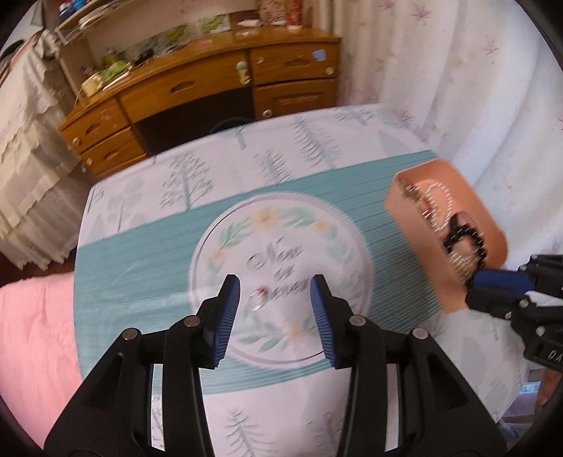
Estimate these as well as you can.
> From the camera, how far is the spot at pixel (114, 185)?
32.7 centimetres, roughly.
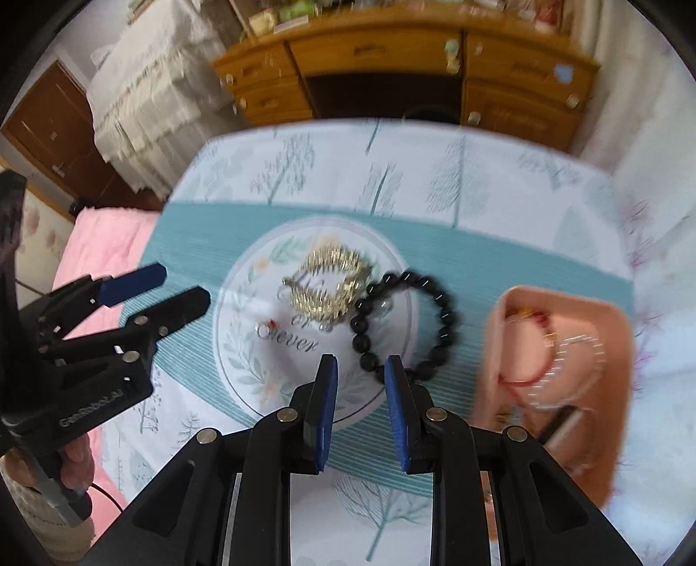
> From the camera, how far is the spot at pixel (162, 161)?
104.4 centimetres, roughly.
